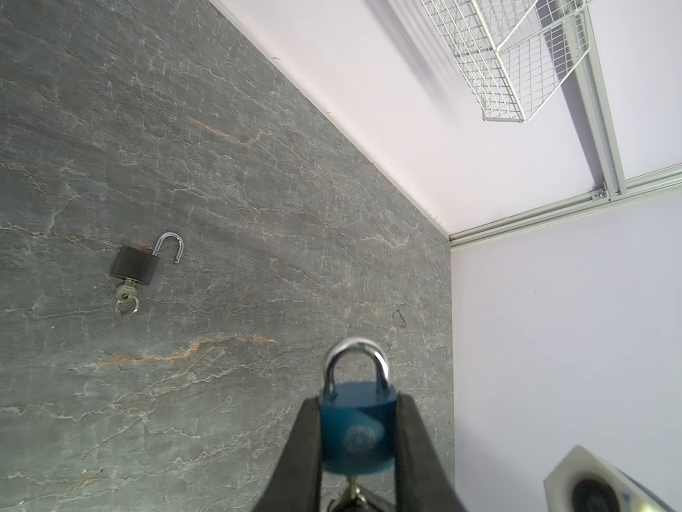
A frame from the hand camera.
I want to know how far point x=36, y=423 is from the camera.
Answer: 23.2 cm
I want to know how far point x=164, y=123 is from the black padlock at x=134, y=266.
Answer: 16.7 cm
What's the camera depth reading for the black padlock at x=134, y=266?
Answer: 28.7 cm
Say how far the blue padlock at x=355, y=426 is from point x=325, y=34.
Answer: 55.2 cm
How far do you reckon point x=299, y=112 is from point x=221, y=212?
Answer: 24.5 cm
depth of point x=299, y=112
Answer: 51.0 cm
What's the depth to point x=164, y=123?
Answer: 34.6 cm
